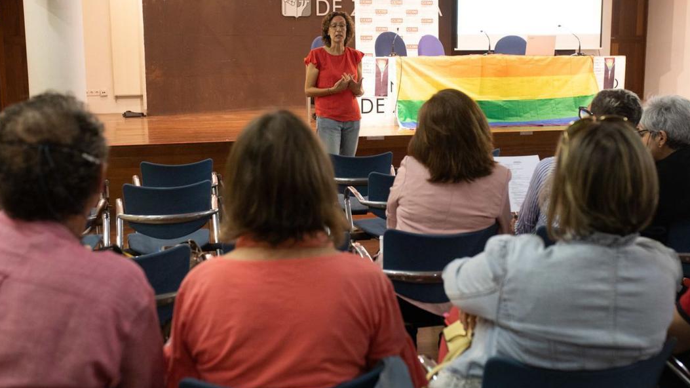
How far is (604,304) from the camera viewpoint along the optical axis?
4.80ft

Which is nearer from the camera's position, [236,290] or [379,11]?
[236,290]

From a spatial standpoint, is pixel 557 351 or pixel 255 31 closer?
pixel 557 351

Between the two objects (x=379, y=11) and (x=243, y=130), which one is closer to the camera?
(x=243, y=130)

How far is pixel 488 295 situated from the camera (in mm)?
1482

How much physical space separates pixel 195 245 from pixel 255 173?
157 centimetres

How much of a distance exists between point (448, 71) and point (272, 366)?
20.1 feet

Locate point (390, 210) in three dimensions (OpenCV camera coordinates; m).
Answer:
(0.18, 0.07, 2.93)

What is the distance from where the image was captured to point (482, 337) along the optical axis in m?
1.57

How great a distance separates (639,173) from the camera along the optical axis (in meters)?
1.48

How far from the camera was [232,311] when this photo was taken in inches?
54.5

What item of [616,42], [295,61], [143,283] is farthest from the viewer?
[616,42]

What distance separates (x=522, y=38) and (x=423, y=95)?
9.93ft

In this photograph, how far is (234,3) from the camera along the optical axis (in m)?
10.2

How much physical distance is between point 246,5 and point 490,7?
3.64 meters

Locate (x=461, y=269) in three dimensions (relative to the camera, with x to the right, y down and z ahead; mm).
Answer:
(251, 161, 1547)

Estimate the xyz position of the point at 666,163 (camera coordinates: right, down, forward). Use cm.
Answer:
(121, -11, 270)

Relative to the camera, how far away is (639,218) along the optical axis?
4.84 ft

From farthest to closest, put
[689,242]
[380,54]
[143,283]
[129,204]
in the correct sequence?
[380,54] → [129,204] → [689,242] → [143,283]

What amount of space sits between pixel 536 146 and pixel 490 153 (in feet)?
15.7

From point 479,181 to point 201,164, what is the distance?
2.36 m

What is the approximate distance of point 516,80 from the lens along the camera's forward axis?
24.3 ft

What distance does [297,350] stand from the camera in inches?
54.2
